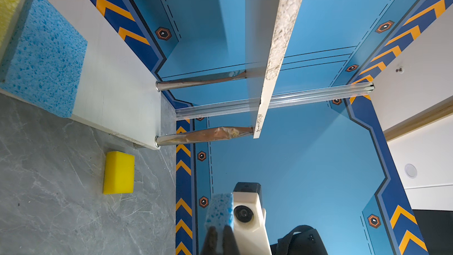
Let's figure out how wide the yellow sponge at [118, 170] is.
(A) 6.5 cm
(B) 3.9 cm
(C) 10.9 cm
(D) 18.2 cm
(A)
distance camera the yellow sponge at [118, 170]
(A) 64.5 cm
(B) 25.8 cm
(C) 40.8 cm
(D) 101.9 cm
(C)
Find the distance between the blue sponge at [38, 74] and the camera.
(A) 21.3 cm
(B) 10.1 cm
(A)
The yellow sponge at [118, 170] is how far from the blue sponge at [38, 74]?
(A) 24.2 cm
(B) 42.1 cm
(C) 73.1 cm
(A)
